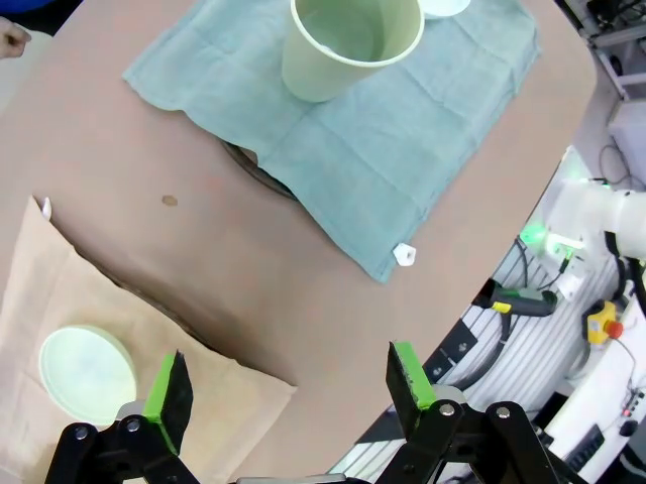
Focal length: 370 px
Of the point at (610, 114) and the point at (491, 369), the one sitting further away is the point at (610, 114).
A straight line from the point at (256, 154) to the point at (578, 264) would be 641 mm long.
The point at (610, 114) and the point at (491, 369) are 1891 mm apart.
